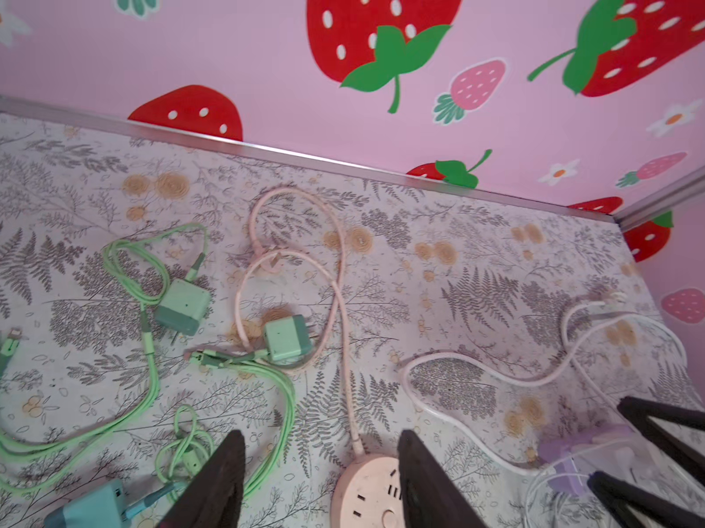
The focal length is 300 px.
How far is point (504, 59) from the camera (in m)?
0.366
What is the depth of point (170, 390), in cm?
29.6
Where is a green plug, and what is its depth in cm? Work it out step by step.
Pixel: (287, 340)
Endpoints: (266, 345), (308, 335)
Apparent size = sqrt((308 - 266)^2 + (345 - 335)^2) = 43 px
Real size ≈ 4.6 cm
Depth = focal length * real size / apparent size = 300 * 4.6 / 43 = 32.1 cm
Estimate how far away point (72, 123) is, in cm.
37.1
